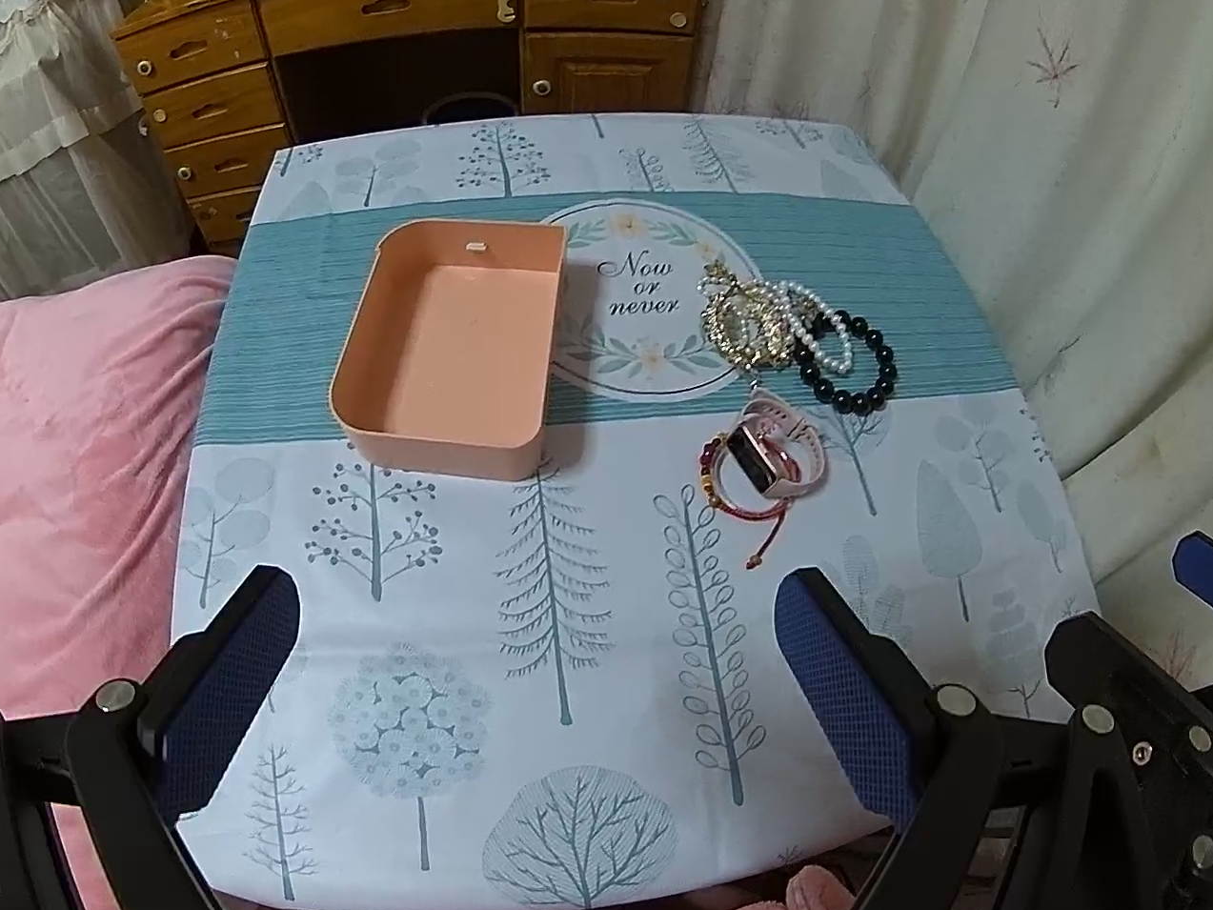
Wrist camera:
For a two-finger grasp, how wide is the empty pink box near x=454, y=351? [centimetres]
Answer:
13.7 centimetres.
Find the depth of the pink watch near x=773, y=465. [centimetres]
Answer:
32.7 centimetres.
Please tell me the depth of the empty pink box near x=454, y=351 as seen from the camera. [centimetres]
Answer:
40.7 centimetres.
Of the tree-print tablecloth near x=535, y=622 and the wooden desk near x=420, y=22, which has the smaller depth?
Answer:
The tree-print tablecloth.
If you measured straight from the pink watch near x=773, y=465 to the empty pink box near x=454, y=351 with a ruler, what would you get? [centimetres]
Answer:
22.5 centimetres.
